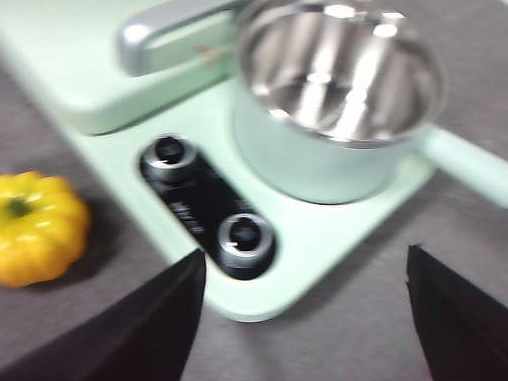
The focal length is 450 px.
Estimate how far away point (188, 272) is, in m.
0.105
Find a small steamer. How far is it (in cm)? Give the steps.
Location: (333, 105)
Edges: (381, 188), (385, 10)
Size in pixels = sqrt((385 - 381)^2 + (188 - 10)^2) = 178 px
Real size: about 14.3 cm
Depth = focal length * real size / size in pixels = 450 * 14.3 / 178 = 36.2 cm
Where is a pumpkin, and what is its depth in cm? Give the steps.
Location: (28, 226)
Edges: (34, 171), (34, 283)
Size in pixels = 283 - 171 = 112 px
Real size: about 7.9 cm
Depth = focal length * real size / size in pixels = 450 * 7.9 / 112 = 31.7 cm
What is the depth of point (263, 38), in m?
0.356
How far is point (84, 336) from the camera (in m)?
0.079
